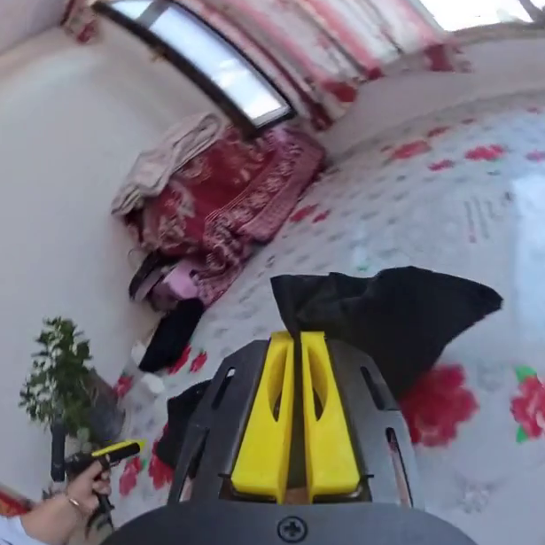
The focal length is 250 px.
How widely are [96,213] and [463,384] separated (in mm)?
1382

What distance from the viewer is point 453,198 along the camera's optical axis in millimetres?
443

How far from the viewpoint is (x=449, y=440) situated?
0.516 ft

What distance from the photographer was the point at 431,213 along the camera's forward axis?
1.498 feet

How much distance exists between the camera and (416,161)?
0.700 metres

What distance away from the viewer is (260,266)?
0.837 m

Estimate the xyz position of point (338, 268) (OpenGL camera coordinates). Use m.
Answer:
(0.139, 0.013, -0.522)

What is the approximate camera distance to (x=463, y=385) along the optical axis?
0.190m

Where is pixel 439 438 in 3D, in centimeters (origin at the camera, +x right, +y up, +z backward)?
(16.3, -14.8, -16.6)

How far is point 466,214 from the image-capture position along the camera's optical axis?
1.256ft

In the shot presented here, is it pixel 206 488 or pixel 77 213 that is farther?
pixel 77 213

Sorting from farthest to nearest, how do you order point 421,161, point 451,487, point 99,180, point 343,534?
point 99,180 > point 421,161 > point 451,487 > point 343,534

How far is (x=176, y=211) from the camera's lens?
0.842 m

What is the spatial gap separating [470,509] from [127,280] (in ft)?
4.279

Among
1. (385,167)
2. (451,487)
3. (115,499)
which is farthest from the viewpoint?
(385,167)

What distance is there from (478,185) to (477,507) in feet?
1.882

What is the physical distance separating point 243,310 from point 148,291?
0.532 m

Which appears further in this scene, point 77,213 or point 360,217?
point 77,213

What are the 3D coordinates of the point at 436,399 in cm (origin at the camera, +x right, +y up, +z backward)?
(17.4, -12.2, -20.0)

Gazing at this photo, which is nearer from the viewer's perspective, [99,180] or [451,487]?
[451,487]

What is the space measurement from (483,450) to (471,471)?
0.022m

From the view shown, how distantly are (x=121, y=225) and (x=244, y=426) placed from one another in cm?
128.0

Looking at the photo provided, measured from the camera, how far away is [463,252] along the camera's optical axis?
325 millimetres
